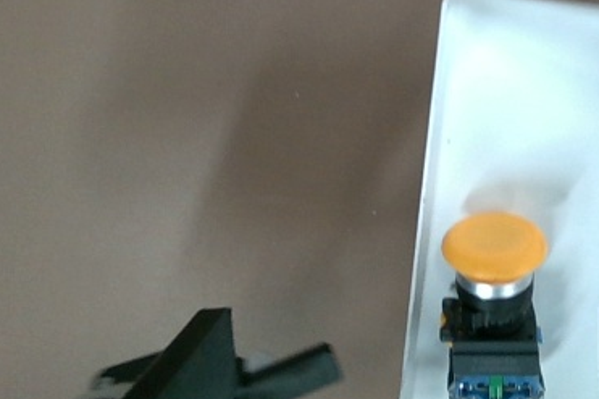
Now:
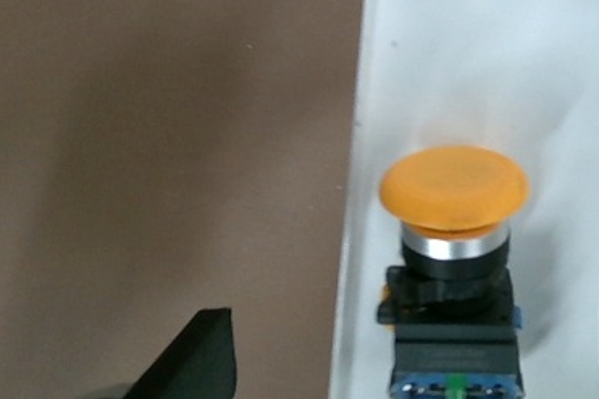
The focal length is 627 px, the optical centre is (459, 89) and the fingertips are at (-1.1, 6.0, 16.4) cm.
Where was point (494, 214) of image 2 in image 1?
[524, 267]
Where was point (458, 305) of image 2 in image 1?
[498, 328]
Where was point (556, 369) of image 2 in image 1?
[566, 369]
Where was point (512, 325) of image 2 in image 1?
[536, 341]
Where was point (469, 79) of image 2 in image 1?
[503, 165]
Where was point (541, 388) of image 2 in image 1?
[556, 384]
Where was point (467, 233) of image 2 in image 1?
[505, 280]
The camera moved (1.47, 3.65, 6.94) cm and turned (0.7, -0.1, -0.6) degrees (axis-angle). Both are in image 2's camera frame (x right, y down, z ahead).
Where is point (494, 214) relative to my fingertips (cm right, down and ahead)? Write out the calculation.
Match in image 1: (524, 267)
Lens distortion: small
With the camera's turn undone = (524, 267) rotated by (-0.7, 0.1, 0.6) degrees = (523, 276)
Parallax in y = 276 - 214 = 62 px
Pixels from centre = 276 - 89 = 187 px
Depth = (focal length × move down - pixels from centre × move ahead) / parallax = (627 × 3.65 - 187 × 6.94) / 62 = (2288.55 - 1297.78) / 62 = 990.77 / 62 = 16.0 cm
Right of the camera = (x - centre x) × depth / focal length = (494 - 459) × 16.0 / 627 = 0.9 cm
Down from the camera = (y - centre y) × depth / focal length = (214 - 89) × 16.0 / 627 = 3.2 cm
Offset = (right, down, depth) - fingertips = (0.9, 3.2, 16.0) - (-1.1, 6.0, 16.4) = (2.0, -2.8, -0.4) cm
Would the fingertips close on that exact spot? no
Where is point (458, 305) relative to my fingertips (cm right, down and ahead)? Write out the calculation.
Match in image 1: (498, 328)
Lens distortion: small
With the camera's turn undone = (498, 328) rotated by (-0.7, 0.1, 0.6) degrees = (497, 337)
Parallax in x = 497 - 458 = 39 px
Pixels from centre = 497 - 459 = 38 px
Depth = (focal length × move right - pixels from centre × move ahead) / parallax = (627 × 1.47 - 38 × 6.94) / 39 = (921.69 - 263.72) / 39 = 657.97 / 39 = 16.9 cm
Right of the camera = (x - centre x) × depth / focal length = (458 - 459) × 16.9 / 627 = 0.0 cm
Down from the camera = (y - centre y) × depth / focal length = (305 - 89) × 16.9 / 627 = 5.8 cm
Offset = (right, down, depth) - fingertips = (0.0, 5.8, 16.9) - (-1.1, 6.0, 16.4) = (1.1, -0.2, 0.5) cm
Would the fingertips close on that exact spot? maybe
